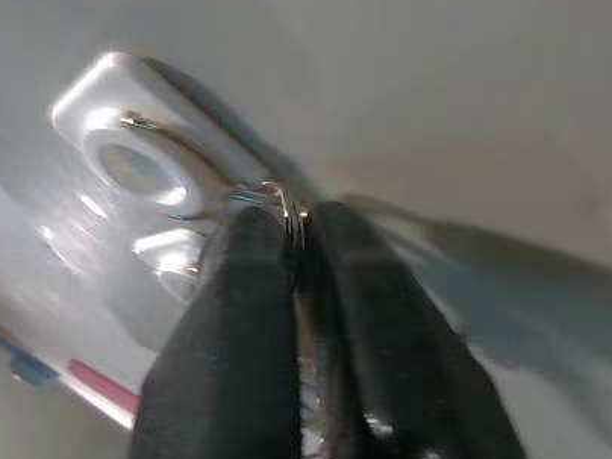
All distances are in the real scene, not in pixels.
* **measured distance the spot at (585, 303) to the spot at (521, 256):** 0.6 inches
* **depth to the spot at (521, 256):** 4.1 inches
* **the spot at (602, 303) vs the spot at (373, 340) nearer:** the spot at (373, 340)
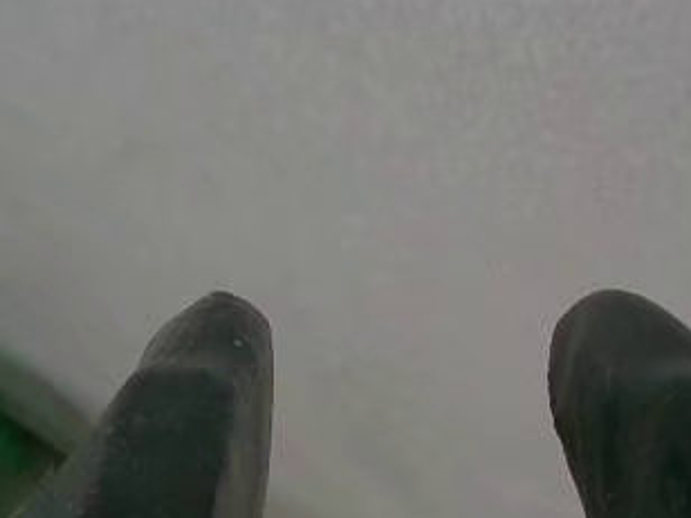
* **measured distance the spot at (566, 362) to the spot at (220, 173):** 7.1 inches
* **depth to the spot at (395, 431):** 13.4 inches
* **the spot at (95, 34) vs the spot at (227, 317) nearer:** the spot at (227, 317)
